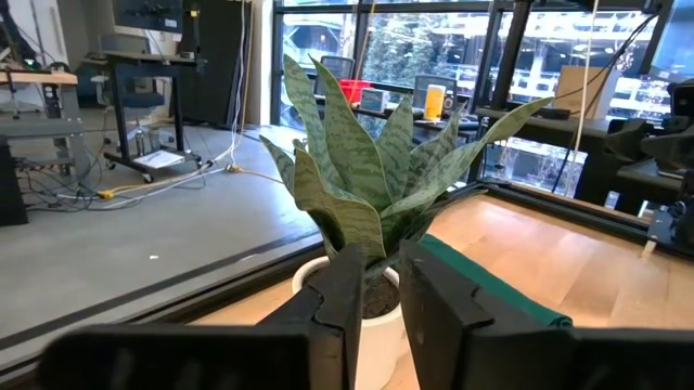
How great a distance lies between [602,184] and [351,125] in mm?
984

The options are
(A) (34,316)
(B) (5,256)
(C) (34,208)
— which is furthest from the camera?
(C) (34,208)

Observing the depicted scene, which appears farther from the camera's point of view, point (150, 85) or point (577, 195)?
point (150, 85)

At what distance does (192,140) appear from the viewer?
4.014 meters

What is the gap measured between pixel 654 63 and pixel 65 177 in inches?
134.87

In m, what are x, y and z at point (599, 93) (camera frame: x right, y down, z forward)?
(0.784, -0.331, 1.095)

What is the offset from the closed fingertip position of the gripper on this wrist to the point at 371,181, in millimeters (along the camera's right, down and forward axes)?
(3, -30, 109)

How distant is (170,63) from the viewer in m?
2.909

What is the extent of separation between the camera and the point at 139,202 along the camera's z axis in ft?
8.159

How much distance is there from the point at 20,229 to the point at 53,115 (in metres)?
0.833

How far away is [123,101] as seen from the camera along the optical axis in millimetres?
2712

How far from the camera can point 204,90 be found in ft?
13.261

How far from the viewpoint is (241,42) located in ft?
12.961

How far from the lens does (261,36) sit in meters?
4.538

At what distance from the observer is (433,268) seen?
83mm

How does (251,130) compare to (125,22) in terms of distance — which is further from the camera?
(251,130)

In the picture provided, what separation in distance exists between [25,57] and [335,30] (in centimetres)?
303.5

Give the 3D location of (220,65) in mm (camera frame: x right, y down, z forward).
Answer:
(-1476, -1515, 3972)

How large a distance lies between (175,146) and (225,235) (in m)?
1.735

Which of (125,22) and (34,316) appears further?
(125,22)

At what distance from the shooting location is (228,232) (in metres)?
2.234

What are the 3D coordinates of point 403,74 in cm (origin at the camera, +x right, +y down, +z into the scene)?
(59.8, -139.4, 392.1)

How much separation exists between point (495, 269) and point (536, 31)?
3065mm

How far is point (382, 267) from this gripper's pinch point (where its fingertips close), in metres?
0.143

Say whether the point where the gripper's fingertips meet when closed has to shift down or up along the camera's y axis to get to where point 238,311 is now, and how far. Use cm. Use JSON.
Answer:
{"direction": "down", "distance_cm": 9.8}

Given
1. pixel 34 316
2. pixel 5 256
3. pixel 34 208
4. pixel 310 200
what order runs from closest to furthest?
pixel 310 200
pixel 34 316
pixel 5 256
pixel 34 208

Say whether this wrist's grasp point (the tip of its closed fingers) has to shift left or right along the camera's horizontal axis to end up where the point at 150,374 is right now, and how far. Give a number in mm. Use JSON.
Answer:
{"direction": "left", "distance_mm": 31}
